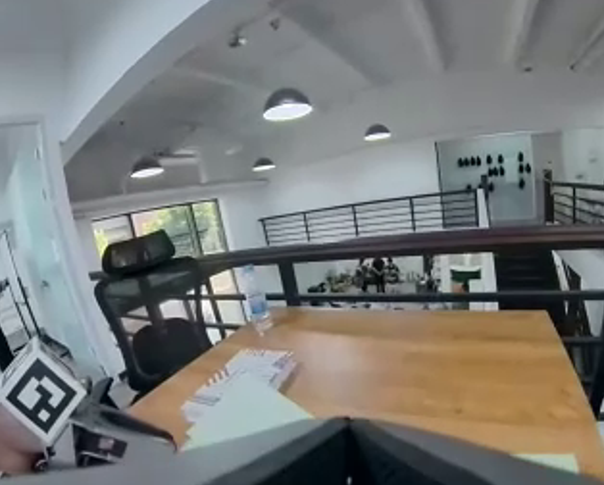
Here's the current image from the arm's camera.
How far away does the spot at pixel x=593, y=74 sit from the point where this was shot? No need to be exact. Don't use digits.
three hundred seventy-five centimetres
Estimate the camera's range to the spot at pixel x=293, y=358. No need to be exact. Don't use digits.
seventy-two centimetres
How far from the camera would you say the spot at pixel x=381, y=368 is? No need to be exact. Don't use digits.
sixty-two centimetres
From this vantage point, how far off is the spot at pixel x=349, y=364? No need to be exact. Don't use digits.
sixty-six centimetres
